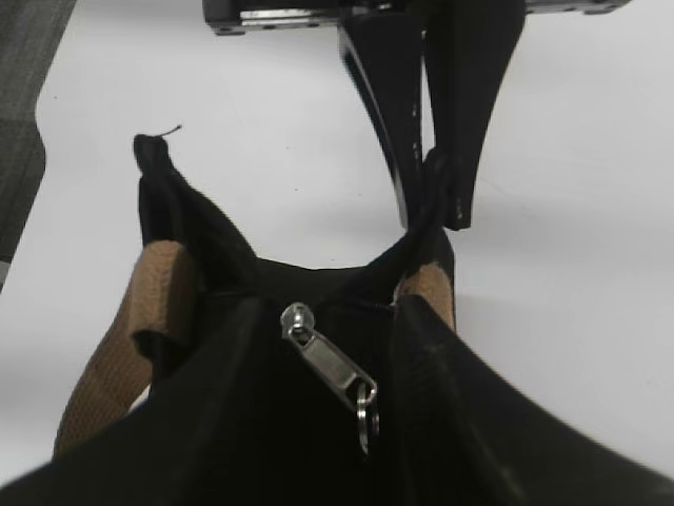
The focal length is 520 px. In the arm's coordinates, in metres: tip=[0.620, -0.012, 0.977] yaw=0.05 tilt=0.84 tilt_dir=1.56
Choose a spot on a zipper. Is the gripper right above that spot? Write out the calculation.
Zipper: at (352, 387)
Spot straight below the gripper: (303, 414)
Error right in the picture ≈ 0.007 m
Error up in the picture ≈ -0.007 m (measured parallel to the ground, though from here the point appears above the landing spot)
Picture right, in the arm's axes = (cos(yaw), sin(yaw)) = (cos(0.05), sin(0.05)) = (0.999, 0.050)
Picture up, in the arm's axes = (-sin(yaw), cos(yaw)) = (-0.050, 0.999)
Move = error right × picture right + error up × picture up = 0.007 × (0.999, 0.050) + (-0.007) × (-0.050, 0.999) = (0.007, -0.007) m
New position = tip + move = (0.620, -0.012) + (0.007, -0.007) = (0.627, -0.019) m
Length of the move = √(0.007² + (-0.007)²) = 0.010 m
Lined up (within 0.02 m)? 0.010 < 0.02, so yes
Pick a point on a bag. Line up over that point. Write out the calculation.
Bag: at (256, 419)
Spot straight below the gripper: (303, 414)
Error right in the picture ≈ -0.017 m
Error up in the picture ≈ -0.017 m
Picture right, in the arm's axes = (cos(yaw), sin(yaw)) = (cos(0.05), sin(0.05)) = (0.999, 0.050)
Picture up, in the arm's axes = (-sin(yaw), cos(yaw)) = (-0.050, 0.999)
Move = error right × picture right + error up × picture up = -0.017 × (0.999, 0.050) + (-0.017) × (-0.050, 0.999) = (-0.016, -0.018) m
New position = tip + move = (0.620, -0.012) + (-0.016, -0.018) = (0.604, -0.030) m
Length of the move = √((-0.016)² + (-0.018)²) = 0.024 m
Lined up to begin with (within 0.02 m)? 0.024 ≥ 0.02, so no
